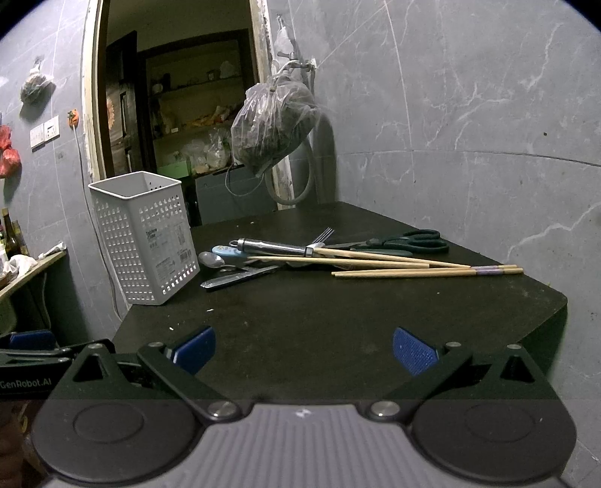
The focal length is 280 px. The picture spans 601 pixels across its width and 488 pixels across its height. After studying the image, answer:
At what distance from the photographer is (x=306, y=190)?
3.158 ft

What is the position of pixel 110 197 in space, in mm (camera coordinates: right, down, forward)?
(-232, -77, 268)

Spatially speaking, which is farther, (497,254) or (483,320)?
(497,254)

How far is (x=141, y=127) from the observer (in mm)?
1457

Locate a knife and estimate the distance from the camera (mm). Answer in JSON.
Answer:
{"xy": [240, 279], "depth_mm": 359}

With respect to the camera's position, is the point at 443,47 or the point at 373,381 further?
the point at 443,47

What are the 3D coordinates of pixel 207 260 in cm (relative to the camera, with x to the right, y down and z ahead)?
(-14.7, -0.3, 40.6)

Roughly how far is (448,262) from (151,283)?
36.7 cm

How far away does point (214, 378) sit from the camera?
7.68 inches

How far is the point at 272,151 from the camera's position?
0.71 meters

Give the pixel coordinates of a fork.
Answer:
(323, 235)

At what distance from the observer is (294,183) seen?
3.299ft

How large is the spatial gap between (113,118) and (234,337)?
74.46 inches

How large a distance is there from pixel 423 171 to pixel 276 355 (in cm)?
38.4

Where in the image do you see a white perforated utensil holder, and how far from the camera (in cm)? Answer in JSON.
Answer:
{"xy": [145, 237], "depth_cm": 29.5}

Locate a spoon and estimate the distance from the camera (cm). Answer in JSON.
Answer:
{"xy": [212, 260], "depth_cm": 40.3}

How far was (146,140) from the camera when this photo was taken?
1676mm

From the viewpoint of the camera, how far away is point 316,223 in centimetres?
60.4

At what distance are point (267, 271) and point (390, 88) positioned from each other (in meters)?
0.40

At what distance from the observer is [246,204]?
1321mm

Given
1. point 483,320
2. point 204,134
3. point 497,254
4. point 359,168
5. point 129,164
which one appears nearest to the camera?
point 483,320

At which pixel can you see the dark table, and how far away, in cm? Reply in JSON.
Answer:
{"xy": [338, 327], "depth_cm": 24.2}
